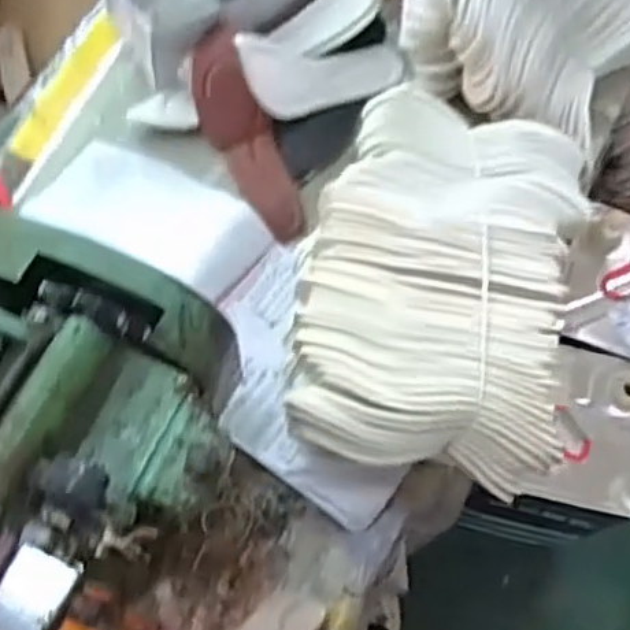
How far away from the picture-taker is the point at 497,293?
0.74 meters

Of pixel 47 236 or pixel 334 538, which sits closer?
pixel 47 236

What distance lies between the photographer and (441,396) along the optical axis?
0.69 meters

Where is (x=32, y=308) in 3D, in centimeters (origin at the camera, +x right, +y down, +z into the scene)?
(-20.3, -0.3, 56.7)

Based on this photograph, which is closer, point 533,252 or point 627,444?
point 533,252

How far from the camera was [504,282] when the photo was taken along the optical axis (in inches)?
29.47

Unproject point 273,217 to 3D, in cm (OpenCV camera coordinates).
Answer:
(-4.9, -10.5, 91.6)

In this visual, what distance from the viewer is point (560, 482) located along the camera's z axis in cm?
116.8

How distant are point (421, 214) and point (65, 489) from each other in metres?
0.48

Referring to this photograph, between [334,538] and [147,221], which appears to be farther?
[147,221]

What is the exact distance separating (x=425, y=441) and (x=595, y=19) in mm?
518

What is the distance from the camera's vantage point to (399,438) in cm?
69.0

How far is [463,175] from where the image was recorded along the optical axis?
0.81 meters

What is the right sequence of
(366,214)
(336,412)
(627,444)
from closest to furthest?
1. (336,412)
2. (366,214)
3. (627,444)

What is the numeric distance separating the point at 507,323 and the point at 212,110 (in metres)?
0.41

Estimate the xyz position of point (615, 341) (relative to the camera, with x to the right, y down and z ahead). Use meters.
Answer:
(0.454, 0.047, 1.265)

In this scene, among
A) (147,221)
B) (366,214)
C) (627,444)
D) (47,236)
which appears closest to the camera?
(47,236)

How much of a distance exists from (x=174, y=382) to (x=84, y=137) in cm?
44.6

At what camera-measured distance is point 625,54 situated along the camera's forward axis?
0.97 m

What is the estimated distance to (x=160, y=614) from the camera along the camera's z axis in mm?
711

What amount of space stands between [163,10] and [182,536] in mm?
566

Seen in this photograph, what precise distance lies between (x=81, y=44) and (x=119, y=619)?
2.185 feet

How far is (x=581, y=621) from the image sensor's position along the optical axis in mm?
1379
